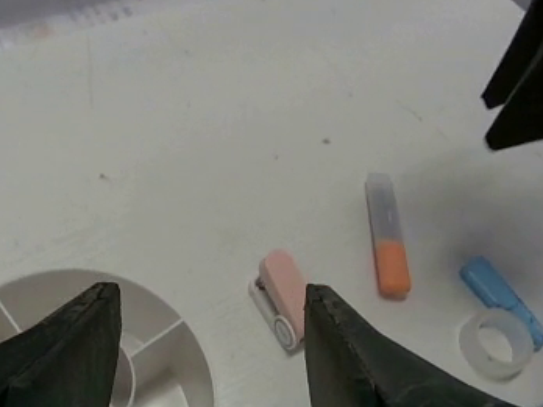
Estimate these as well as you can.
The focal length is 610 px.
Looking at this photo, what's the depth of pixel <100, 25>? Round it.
Depth: 0.59 metres.
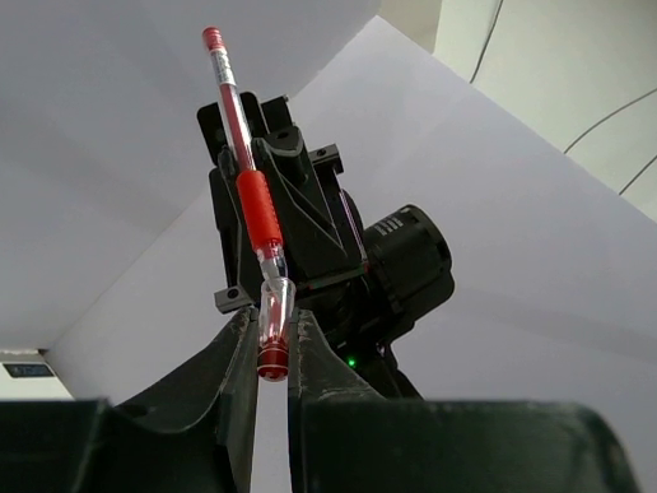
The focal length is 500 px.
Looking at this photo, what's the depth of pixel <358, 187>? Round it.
Depth: 0.96 metres.
